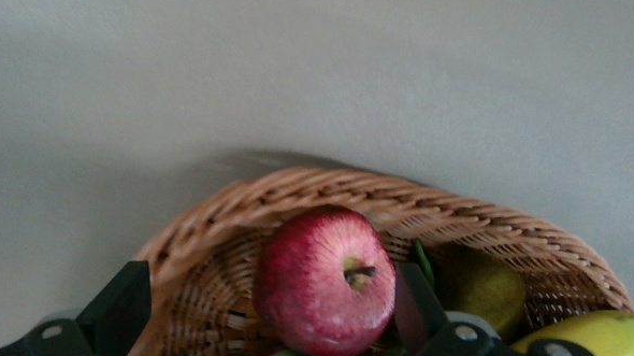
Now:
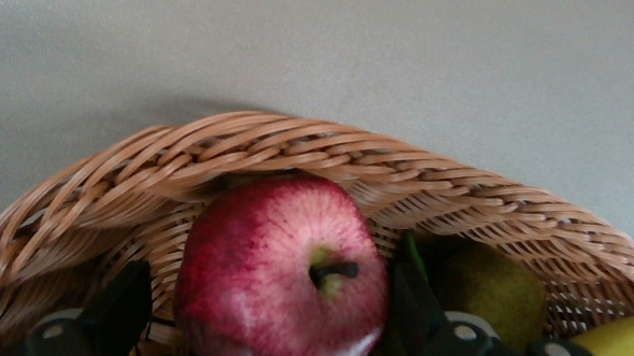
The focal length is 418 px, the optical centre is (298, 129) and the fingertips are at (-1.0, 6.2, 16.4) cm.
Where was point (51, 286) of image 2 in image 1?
[167, 289]
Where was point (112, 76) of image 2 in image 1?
[192, 139]
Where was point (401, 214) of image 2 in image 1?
[408, 228]
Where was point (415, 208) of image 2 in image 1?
[417, 224]
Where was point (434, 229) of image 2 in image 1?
[434, 238]
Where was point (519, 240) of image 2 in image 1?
[498, 244]
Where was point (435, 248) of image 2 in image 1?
[438, 252]
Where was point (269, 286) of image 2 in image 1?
[319, 283]
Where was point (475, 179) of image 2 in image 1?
[458, 203]
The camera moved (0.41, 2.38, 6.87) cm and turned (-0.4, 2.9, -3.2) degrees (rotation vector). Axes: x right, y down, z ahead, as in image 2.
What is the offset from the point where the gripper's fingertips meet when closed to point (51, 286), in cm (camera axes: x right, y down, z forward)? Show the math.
In image 1: (167, 289)
Lens distortion: small
Without the rotation = (167, 289) rotated by (0.4, -2.9, 3.2) degrees = (135, 280)
Parallax in x = 135 - 51 = 84 px
Pixels from centre = 135 - 298 = -163 px
Depth = (focal length * move right - pixels from centre * move ahead) / parallax = (418 * 0.41 - (-163) * 6.87) / 84 = (171.38 - (-1119.81)) / 84 = 1291.19 / 84 = 15.4 cm
Right of the camera: about -9.2 cm
Down from the camera: about 5.9 cm
Offset = (right, down, depth) - fingertips = (-9.2, 5.9, 15.4) - (-1.0, 6.2, 16.4) = (-8.2, -0.3, -1.0) cm
Would closing now pinch that exact spot? no
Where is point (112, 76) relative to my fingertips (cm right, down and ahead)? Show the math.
In image 1: (192, 139)
Lens distortion: small
Without the rotation = (192, 139) rotated by (0.4, -2.9, 3.2) degrees = (169, 130)
Parallax in x = 169 - 112 = 57 px
Pixels from centre = 169 - 298 = -129 px
Depth = (focal length * move right - pixels from centre * move ahead) / parallax = (418 * 0.41 - (-129) * 6.87) / 57 = (171.38 - (-886.23)) / 57 = 1057.61 / 57 = 18.6 cm
Right of the camera = (x - centre x) * depth / focal length = (112 - 298) * 18.6 / 418 = -8.3 cm
Down from the camera = (y - centre y) * depth / focal length = (76 - 129) * 18.6 / 418 = -2.4 cm
Offset = (right, down, depth) - fingertips = (-8.3, -2.4, 18.6) - (-1.0, 6.2, 16.4) = (-7.3, -8.6, 2.2) cm
Would closing now pinch that exact spot? no
